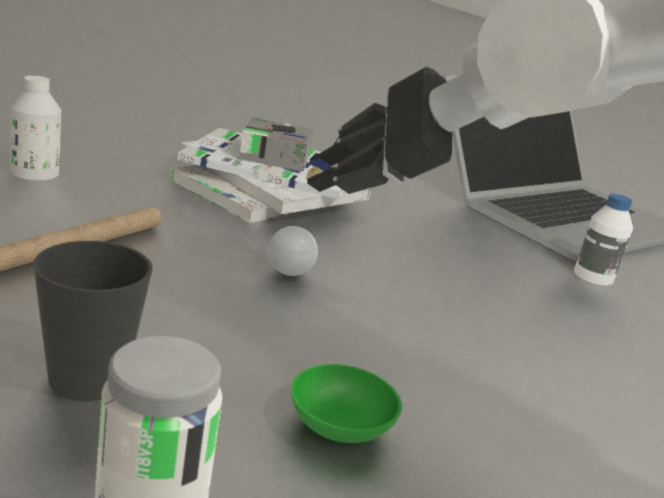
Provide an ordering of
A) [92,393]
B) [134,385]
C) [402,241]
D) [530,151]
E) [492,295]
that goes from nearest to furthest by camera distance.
[134,385]
[92,393]
[492,295]
[402,241]
[530,151]

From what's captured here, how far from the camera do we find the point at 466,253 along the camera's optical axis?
40.61 inches

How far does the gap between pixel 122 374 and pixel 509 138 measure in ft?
3.358

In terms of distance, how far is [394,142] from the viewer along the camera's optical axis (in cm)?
66.1

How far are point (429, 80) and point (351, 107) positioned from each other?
105.9 cm

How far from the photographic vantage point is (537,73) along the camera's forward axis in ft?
1.826

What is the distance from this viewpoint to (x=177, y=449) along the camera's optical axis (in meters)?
0.398

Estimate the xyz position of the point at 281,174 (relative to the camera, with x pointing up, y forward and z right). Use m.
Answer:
(0.102, 1.044, -0.069)

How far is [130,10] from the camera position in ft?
7.878

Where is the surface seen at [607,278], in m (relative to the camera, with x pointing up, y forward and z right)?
(-0.039, 1.012, 0.367)

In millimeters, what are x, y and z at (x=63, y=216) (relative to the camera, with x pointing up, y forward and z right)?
(39, 913, -322)

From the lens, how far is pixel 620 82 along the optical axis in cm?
55.5

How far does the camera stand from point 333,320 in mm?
796

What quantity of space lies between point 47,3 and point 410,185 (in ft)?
4.991

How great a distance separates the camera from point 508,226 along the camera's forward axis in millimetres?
1155

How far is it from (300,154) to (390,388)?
0.496 metres

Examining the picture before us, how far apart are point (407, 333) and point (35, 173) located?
0.542 m

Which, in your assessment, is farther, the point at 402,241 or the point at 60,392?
the point at 402,241

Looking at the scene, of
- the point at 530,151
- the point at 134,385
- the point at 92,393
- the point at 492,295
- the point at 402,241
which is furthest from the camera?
the point at 530,151

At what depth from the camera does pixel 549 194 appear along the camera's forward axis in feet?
4.309

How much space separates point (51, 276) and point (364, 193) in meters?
0.569

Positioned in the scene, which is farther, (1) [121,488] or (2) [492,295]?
(2) [492,295]

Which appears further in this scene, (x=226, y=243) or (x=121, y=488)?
(x=226, y=243)
